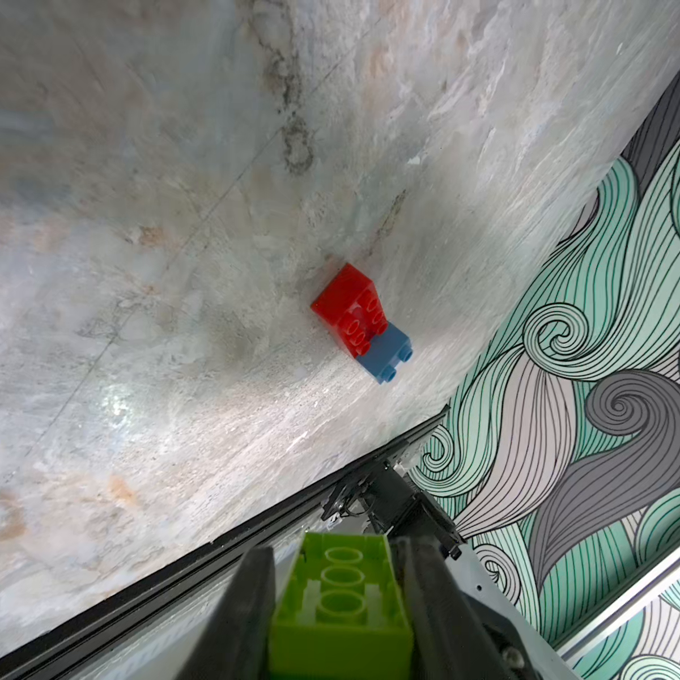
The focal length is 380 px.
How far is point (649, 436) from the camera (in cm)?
61.7
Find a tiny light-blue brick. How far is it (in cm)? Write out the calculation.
Pixel: (390, 345)
Endpoints: (370, 373), (403, 333)
Size in the image = √((403 − 370)² + (373 − 333)²) = 52 px
Physical size ≈ 3.0 cm
Distance from the camera = focal length × physical size / size in the image = 380 × 3.0 / 52 = 21.9 cm
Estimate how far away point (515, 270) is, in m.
0.51
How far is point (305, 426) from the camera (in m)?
0.30
